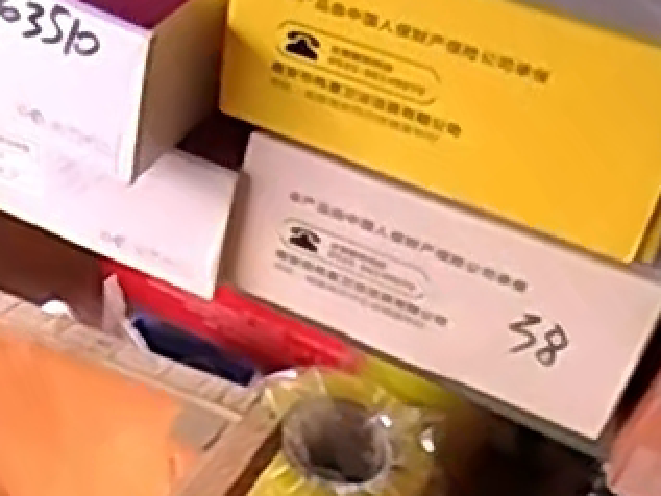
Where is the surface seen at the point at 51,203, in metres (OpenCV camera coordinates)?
(-0.128, -0.020, 0.541)

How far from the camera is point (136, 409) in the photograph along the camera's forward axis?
2.076 feet

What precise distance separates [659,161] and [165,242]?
21.7 centimetres

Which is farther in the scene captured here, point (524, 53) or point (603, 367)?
point (603, 367)

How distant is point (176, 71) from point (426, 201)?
0.110m

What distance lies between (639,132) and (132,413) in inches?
12.88

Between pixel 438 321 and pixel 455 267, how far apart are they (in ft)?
0.102

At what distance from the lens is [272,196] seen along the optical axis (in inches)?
19.75

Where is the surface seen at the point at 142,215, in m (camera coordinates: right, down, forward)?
(-0.083, -0.014, 0.524)

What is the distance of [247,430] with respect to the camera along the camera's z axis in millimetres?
510

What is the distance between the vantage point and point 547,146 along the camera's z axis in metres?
0.438

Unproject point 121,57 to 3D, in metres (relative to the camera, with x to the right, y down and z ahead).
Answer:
(-0.078, -0.071, 0.438)

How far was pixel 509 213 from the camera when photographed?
1.518 feet

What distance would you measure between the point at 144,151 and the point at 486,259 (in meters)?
0.142

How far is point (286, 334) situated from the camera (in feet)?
3.826

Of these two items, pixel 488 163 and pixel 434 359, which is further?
pixel 434 359

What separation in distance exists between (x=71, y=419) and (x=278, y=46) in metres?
0.273

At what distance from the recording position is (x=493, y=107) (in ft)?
1.433

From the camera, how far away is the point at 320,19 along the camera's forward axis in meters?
0.447

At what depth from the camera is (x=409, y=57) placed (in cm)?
43.8
